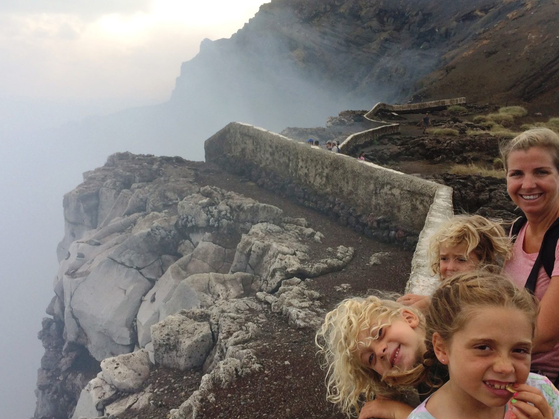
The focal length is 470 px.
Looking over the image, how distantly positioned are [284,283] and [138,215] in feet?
25.7

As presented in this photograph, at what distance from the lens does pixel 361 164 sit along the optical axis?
9610mm

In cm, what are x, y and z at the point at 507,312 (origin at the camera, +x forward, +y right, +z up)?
(142, 69, -31)

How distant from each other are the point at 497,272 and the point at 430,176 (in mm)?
8739

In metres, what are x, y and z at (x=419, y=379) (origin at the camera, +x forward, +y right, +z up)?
(2.02, 0.60, -0.73)

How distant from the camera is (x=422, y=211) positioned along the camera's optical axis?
7.93 meters

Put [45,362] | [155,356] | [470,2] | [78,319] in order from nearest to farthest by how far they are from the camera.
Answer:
[155,356], [78,319], [45,362], [470,2]

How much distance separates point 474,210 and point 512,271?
22.2 feet

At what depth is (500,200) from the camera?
333 inches

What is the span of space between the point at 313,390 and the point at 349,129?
1397cm

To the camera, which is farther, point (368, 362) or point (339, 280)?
point (339, 280)

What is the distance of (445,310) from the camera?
1550 millimetres

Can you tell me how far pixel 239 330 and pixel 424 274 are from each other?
3316 millimetres

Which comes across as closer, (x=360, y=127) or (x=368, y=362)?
(x=368, y=362)

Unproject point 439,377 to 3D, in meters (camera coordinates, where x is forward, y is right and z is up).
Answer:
(2.02, 0.69, -0.72)

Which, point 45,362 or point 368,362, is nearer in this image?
point 368,362

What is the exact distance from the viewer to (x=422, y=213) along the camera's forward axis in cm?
793

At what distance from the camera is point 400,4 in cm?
4361

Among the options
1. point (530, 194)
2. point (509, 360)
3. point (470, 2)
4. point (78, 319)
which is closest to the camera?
point (509, 360)

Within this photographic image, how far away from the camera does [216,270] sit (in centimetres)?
1088

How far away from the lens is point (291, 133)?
16801 mm

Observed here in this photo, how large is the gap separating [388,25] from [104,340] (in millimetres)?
39882

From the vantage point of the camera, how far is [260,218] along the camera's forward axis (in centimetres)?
1116
